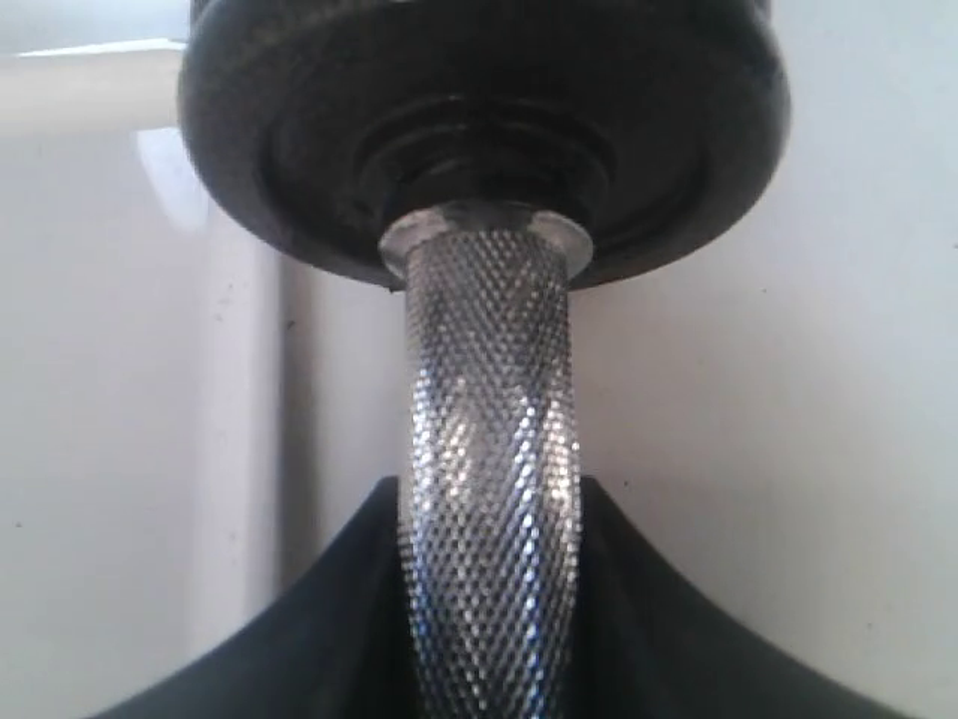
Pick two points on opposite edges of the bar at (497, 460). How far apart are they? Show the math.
True size ≈ 2.1 cm
Opposite edges: (410, 460), (578, 460)
Size in the image = 578 - 410 = 168 px
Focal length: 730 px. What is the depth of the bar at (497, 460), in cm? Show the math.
Distance from the camera = focal length * true size / size in the image = 730 * 2.1 / 168 = 9.1 cm
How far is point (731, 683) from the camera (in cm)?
6.3
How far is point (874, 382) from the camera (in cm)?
15.9
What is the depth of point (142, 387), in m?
0.162
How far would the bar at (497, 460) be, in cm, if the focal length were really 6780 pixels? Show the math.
Distance from the camera = focal length * true size / size in the image = 6780 * 2.1 / 168 = 84.8 cm
